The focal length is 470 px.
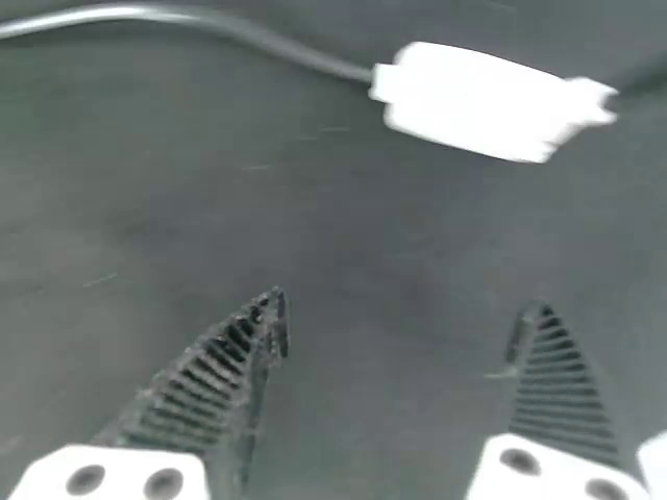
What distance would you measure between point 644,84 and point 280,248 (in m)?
0.160

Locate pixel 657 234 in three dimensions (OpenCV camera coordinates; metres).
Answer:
(0.144, -0.004, 0.208)

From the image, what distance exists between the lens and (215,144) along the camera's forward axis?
165 mm

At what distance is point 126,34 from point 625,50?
0.187m

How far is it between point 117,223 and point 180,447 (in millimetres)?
102

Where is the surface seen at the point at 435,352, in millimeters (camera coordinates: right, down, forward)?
(47, 47, 206)

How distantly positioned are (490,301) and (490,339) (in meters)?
0.016

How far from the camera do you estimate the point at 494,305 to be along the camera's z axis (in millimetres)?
207

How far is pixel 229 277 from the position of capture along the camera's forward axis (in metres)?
0.173

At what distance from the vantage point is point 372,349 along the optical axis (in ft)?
0.655

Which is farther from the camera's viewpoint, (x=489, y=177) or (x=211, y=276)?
(x=489, y=177)

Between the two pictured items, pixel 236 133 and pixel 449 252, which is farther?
pixel 449 252

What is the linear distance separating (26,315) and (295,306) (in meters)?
0.093

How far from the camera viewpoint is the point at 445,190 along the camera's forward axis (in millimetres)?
192

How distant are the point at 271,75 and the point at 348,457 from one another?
0.155 metres

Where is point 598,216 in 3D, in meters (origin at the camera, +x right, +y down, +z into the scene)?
(0.115, -0.012, 0.202)

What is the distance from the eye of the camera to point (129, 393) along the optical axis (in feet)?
0.583

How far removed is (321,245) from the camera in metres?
0.178

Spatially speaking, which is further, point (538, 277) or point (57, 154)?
point (538, 277)

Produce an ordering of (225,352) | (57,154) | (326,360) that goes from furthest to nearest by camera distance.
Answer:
1. (326,360)
2. (57,154)
3. (225,352)

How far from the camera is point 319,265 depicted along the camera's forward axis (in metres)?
0.179

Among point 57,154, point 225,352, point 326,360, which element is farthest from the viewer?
point 326,360

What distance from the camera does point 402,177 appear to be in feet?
0.611
